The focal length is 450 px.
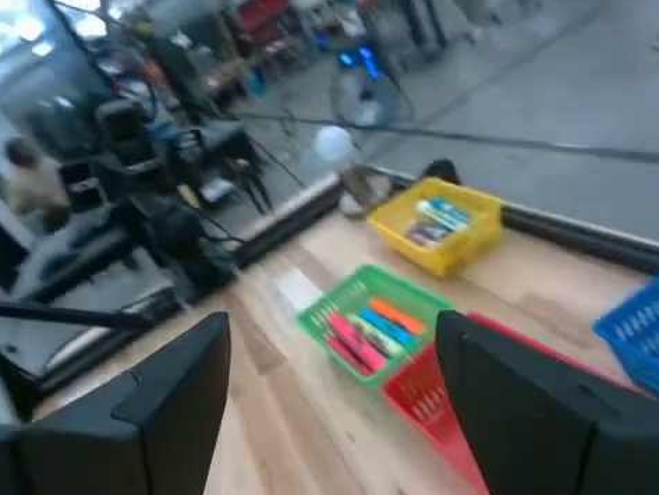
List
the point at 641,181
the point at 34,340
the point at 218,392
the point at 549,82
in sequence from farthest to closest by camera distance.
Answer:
the point at 549,82 → the point at 641,181 → the point at 34,340 → the point at 218,392

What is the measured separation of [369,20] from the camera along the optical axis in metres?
4.517

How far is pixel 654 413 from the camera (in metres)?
0.063

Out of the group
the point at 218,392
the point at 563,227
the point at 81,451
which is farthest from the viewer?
the point at 563,227

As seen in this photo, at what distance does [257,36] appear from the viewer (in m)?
4.419

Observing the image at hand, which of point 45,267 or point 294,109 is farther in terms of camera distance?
point 294,109

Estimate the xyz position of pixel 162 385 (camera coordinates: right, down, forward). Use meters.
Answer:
(-0.026, 0.021, 0.067)

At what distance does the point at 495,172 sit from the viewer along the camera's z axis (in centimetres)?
253.2

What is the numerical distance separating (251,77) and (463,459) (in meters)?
4.684

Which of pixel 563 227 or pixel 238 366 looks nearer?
pixel 563 227

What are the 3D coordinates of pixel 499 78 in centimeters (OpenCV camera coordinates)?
(133.1, -133.2, 367.5)

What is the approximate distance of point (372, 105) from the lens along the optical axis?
12.120 ft

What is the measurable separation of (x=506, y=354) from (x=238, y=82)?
4.859 meters

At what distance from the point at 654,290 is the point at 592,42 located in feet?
12.365

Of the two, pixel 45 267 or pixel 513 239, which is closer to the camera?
pixel 513 239

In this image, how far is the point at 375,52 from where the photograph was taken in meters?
4.473

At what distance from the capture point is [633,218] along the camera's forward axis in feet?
5.896

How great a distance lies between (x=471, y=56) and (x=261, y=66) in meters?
2.009

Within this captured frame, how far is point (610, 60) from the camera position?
9.939 ft

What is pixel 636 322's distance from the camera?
0.356 m

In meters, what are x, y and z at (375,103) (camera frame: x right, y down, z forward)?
(0.361, -1.160, 3.689)

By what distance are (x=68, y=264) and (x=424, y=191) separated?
3.086 ft

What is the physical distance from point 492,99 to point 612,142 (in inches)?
50.07
